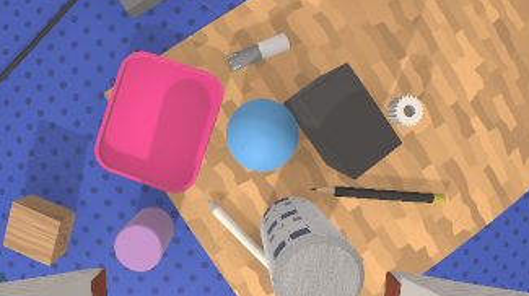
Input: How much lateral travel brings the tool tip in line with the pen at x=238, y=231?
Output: left 0.7 cm
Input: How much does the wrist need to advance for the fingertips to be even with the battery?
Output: approx. 20.5 cm
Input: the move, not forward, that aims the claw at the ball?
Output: right 1.1 cm, up 5.0 cm
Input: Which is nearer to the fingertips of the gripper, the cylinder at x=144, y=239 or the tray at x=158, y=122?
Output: the cylinder
